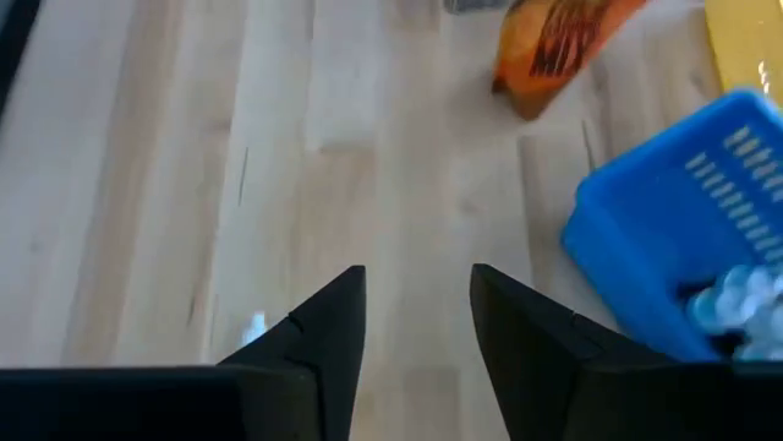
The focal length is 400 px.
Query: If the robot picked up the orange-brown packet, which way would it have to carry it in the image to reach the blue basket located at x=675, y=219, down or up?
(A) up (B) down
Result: (B) down
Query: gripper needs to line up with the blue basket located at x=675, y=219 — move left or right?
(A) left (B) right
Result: (B) right
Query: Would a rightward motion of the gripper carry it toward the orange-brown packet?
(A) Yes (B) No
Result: (A) Yes
